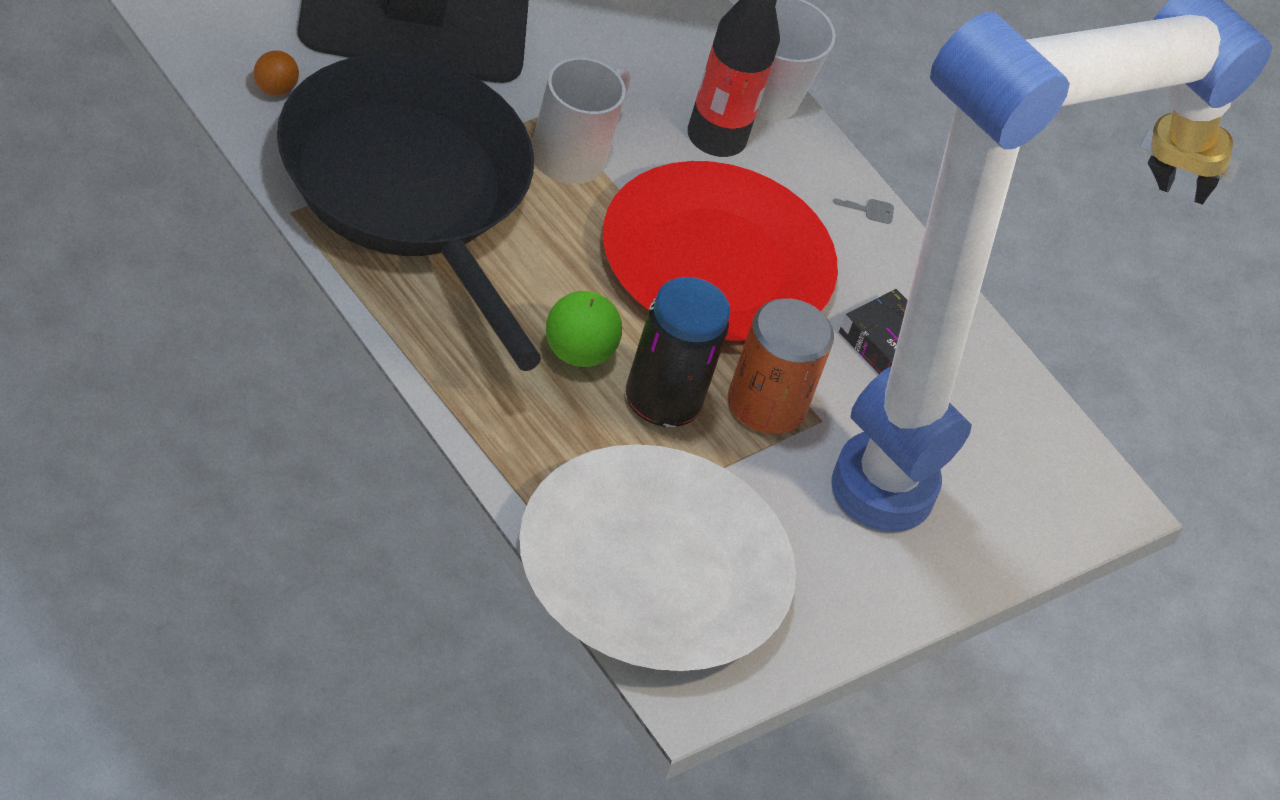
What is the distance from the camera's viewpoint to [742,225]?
3.236 metres

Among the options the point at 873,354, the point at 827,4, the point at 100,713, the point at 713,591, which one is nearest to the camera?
the point at 713,591

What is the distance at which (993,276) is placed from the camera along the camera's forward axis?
435.6cm

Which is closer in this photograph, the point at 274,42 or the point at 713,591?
the point at 713,591

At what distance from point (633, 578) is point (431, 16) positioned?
26.45 inches

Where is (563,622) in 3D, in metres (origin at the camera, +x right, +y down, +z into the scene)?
(-0.064, 0.187, 2.868)

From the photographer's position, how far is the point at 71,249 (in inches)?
160.41

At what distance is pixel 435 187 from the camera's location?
3187 millimetres

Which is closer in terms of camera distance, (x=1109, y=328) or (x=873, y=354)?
(x=873, y=354)

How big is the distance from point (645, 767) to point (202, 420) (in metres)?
0.664

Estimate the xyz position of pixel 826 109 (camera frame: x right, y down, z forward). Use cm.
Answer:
(24.5, -38.2, 449.2)

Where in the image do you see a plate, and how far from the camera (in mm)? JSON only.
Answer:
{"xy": [657, 557], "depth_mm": 2959}

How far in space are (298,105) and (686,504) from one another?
542 mm

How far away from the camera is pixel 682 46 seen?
3386mm

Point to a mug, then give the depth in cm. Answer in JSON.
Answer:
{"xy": [578, 119], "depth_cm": 316.6}

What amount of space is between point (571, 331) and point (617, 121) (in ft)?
0.858

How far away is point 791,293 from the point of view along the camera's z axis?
3.186m

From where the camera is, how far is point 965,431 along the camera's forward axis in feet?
9.783

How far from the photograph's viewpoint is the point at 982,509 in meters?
3.077
